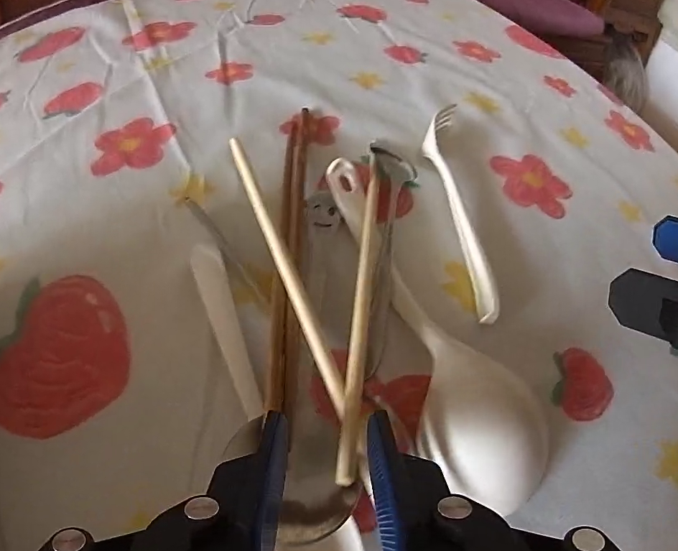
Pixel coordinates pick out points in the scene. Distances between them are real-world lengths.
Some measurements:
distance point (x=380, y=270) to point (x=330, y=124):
11.3 cm
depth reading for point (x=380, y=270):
19.6 cm
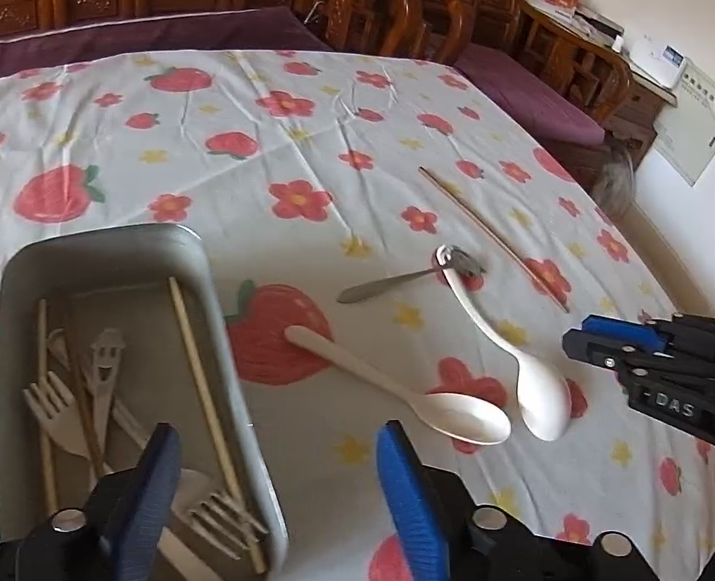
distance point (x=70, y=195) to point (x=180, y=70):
27.6 cm
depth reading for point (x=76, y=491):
18.4 cm
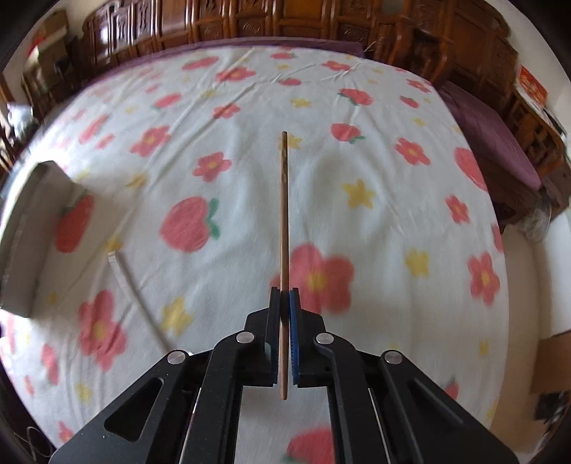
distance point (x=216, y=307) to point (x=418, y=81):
52.3 cm
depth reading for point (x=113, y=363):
11.4 cm
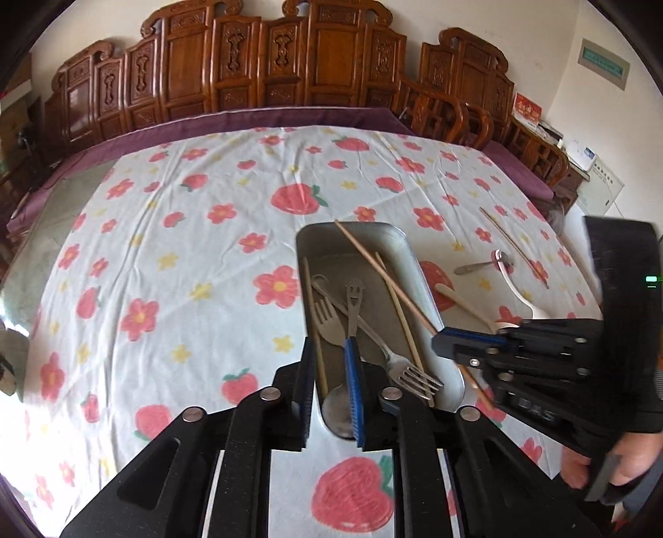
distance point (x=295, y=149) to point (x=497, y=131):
149.1 cm
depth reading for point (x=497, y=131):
115.2 cm
